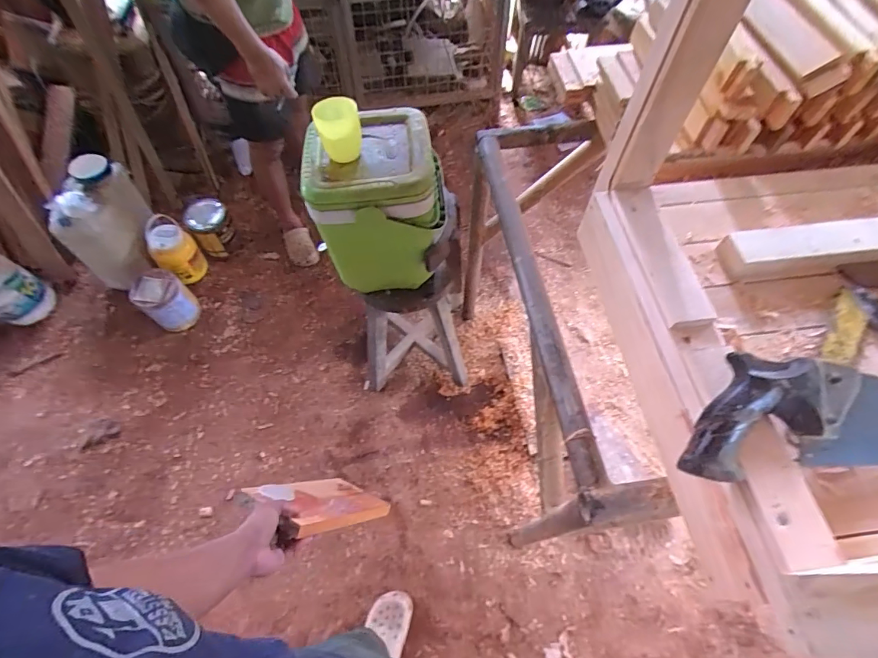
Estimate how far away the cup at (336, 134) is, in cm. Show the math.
Opposite edges: (339, 96), (339, 164)
Real size: about 13.1 cm
Size in pixels = 164 - 96 = 68 px
Focal length: about 430 px
Distance from the camera = focal length * real size / size in pixels = 430 * 13.1 / 68 = 82.8 cm
